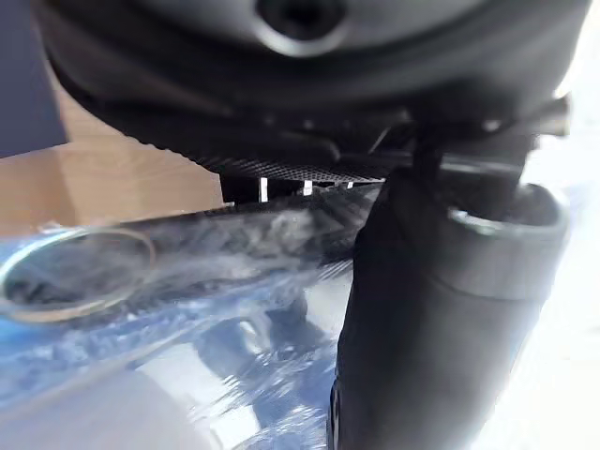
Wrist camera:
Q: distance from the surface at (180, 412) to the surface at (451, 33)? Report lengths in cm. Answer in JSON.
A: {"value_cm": 12.4}
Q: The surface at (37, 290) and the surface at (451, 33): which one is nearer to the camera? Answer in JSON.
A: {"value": "surface at (451, 33)"}
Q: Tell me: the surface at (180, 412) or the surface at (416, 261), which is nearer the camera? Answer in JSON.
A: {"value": "surface at (416, 261)"}
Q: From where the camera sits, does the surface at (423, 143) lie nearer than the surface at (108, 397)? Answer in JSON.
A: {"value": true}
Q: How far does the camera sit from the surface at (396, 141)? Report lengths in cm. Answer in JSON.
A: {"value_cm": 5.2}
